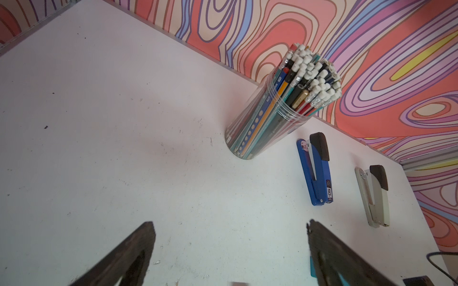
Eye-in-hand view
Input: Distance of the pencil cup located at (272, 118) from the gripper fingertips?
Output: Looks like 15.9 centimetres.
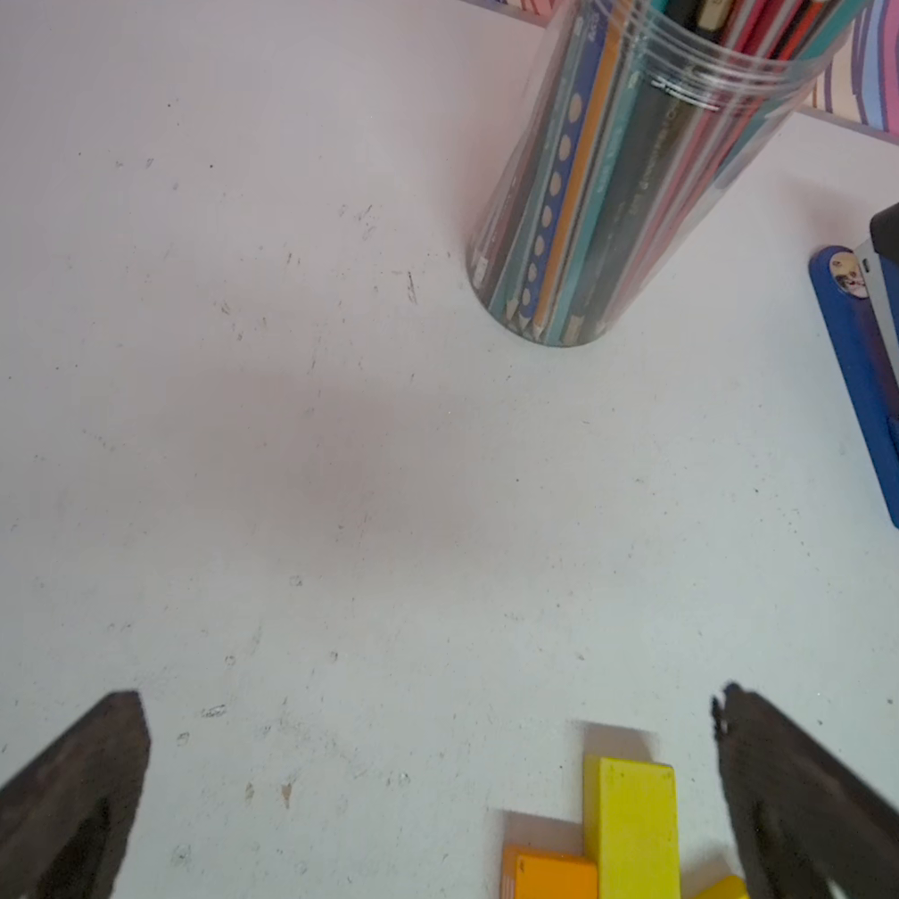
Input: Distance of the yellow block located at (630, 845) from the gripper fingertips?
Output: Looks like 15.7 centimetres.
